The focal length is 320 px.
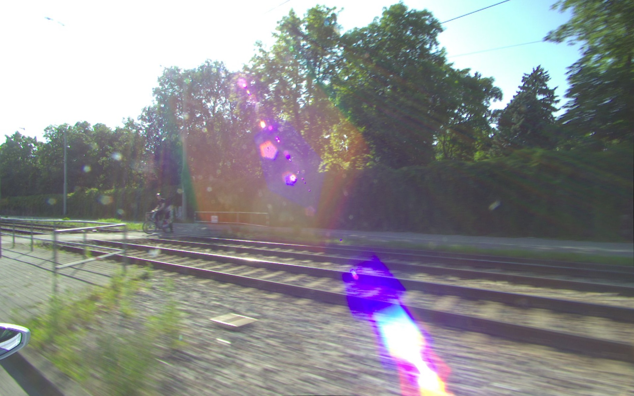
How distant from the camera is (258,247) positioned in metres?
12.3

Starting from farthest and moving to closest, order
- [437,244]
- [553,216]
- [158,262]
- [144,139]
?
[144,139] → [553,216] → [437,244] → [158,262]

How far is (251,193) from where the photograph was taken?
21226 millimetres

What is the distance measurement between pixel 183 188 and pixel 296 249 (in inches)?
670

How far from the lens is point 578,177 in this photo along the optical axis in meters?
11.5

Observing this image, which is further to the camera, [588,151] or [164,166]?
[164,166]

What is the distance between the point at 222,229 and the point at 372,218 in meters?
8.68

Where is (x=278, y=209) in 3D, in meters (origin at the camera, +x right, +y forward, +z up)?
(-2.38, 19.74, -0.31)

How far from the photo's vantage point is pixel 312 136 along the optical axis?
70.3 feet

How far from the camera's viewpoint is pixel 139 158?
144 ft

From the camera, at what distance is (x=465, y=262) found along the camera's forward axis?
8165mm

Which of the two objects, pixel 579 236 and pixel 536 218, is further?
pixel 536 218

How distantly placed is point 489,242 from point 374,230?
5575mm

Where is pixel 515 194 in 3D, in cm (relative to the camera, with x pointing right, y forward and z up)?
(777, 1269, 35)

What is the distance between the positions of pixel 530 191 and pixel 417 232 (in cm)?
461

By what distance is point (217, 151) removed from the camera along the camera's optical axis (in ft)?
99.0

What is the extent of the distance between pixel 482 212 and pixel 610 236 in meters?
4.04

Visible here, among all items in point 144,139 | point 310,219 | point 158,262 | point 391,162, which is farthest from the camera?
point 144,139

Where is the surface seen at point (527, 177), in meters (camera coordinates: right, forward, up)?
(8.00, 12.36, 0.99)

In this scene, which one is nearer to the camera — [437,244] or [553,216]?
[437,244]

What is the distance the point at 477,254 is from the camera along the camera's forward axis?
8.86m

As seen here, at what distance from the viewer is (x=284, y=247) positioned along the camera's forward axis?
11.7 m

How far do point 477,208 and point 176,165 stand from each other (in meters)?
25.2
